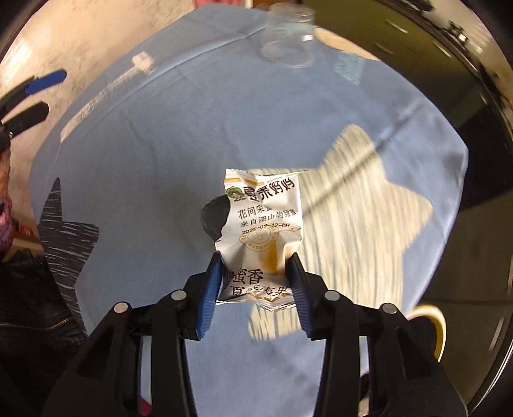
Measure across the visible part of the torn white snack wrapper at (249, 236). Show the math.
Physical size ≈ 4.1 cm
Opposite edges: (221, 233), (299, 243)
Size in the image = √((299 − 221)² + (243 − 233)²) = 79 px
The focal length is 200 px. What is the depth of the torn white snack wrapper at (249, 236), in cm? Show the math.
Depth = focal length × physical size / size in the image = 200 × 4.1 / 79 = 10.4 cm
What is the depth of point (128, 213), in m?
0.130
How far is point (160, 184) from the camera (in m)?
0.135
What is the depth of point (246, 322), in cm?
11.3
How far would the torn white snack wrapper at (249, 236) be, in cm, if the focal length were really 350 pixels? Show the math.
Depth = focal length × physical size / size in the image = 350 × 4.1 / 79 = 18.2 cm
